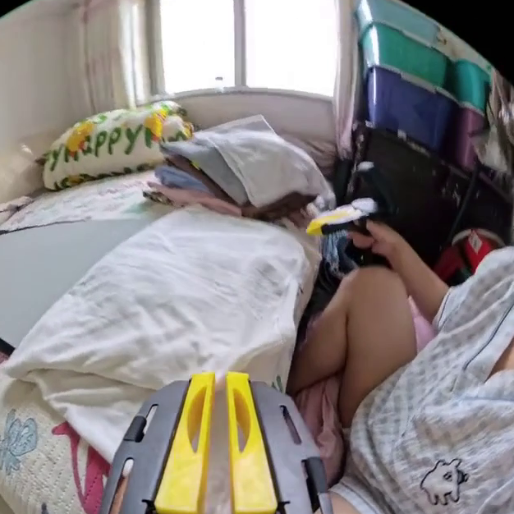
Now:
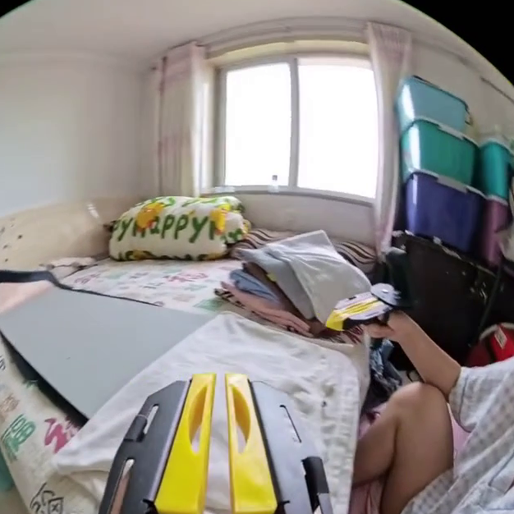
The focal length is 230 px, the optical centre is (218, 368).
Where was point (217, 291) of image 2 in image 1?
[145, 193]
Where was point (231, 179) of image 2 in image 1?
[171, 87]
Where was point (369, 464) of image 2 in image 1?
[322, 358]
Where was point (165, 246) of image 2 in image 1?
[100, 164]
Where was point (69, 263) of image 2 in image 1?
[5, 208]
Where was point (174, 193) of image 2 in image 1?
[106, 110]
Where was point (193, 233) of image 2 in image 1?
[128, 144]
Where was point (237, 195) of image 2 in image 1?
[177, 100]
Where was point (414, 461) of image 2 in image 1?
[368, 350]
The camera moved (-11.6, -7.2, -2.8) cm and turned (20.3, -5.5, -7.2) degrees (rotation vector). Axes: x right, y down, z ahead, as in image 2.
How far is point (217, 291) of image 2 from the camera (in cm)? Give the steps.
Match in image 1: (145, 193)
Lens distortion: too large to triangulate
Depth by eye ≈ 88.9 cm
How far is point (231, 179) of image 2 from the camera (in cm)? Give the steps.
Match in image 1: (171, 87)
Lens distortion: too large to triangulate
Depth by eye ≈ 187.1 cm
